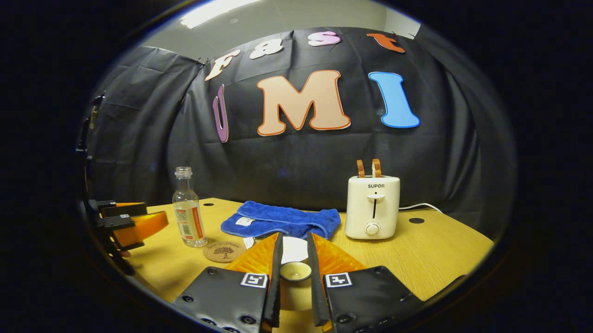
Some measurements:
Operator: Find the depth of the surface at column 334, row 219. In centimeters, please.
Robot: approx. 38.7 cm
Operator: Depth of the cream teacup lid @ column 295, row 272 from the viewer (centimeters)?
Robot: approx. 9.1 cm
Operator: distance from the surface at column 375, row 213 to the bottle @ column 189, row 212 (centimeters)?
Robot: approx. 39.7 cm
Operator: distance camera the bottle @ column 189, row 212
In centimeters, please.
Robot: approx. 23.4 cm
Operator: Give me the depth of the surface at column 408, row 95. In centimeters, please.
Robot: approx. 39.0 cm
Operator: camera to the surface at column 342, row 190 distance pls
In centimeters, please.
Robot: approx. 53.3 cm
